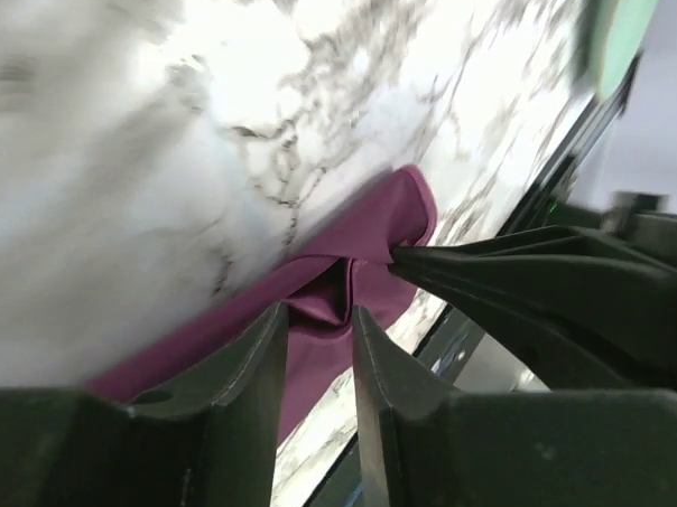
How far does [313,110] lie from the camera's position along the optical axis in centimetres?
16.4

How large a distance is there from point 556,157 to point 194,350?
18.04 inches

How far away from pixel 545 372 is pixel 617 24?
40.5 cm

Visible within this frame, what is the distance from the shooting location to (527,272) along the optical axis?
0.146m

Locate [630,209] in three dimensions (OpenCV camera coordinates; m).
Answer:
(0.114, -0.017, 0.171)

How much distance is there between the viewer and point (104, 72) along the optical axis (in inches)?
4.13

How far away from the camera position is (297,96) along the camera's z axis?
0.511ft

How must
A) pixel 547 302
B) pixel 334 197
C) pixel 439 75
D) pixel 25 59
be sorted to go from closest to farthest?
pixel 25 59 < pixel 547 302 < pixel 334 197 < pixel 439 75

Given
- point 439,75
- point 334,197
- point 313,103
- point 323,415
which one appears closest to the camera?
point 313,103

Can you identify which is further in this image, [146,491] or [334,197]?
[334,197]

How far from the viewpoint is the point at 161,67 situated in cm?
11.5

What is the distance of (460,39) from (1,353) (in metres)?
0.235

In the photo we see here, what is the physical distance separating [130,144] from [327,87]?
0.079m

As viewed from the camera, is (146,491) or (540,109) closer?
(146,491)

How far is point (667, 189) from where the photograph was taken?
2.213 feet

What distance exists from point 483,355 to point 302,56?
47.1cm

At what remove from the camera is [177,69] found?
0.390 feet

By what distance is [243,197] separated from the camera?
6.03 inches

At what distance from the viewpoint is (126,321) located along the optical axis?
13.4 cm

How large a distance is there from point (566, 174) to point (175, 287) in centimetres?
49.8

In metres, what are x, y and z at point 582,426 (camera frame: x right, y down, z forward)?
(0.018, 0.013, 0.031)

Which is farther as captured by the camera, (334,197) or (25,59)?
(334,197)

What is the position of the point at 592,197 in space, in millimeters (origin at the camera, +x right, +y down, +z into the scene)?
(436, -96, 751)
